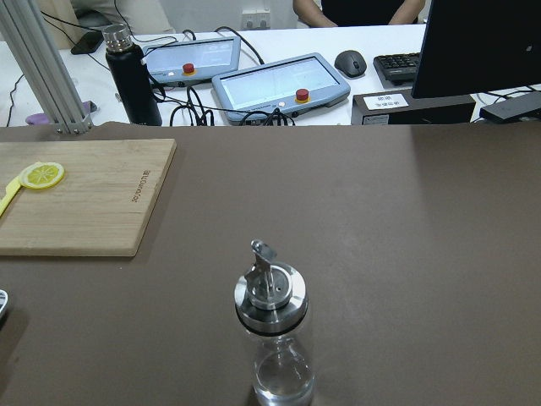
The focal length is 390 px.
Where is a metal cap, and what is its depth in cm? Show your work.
Location: (271, 296)
Edges: (258, 333), (284, 263)
Apparent size = √((284 - 258)² + (333 - 263)²) = 75 px
Actual size ≈ 5.3 cm
Distance = focal length × actual size / apparent size = 390 × 5.3 / 75 = 27.6 cm
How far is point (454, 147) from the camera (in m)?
0.617
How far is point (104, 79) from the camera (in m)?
1.112
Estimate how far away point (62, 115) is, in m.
0.690
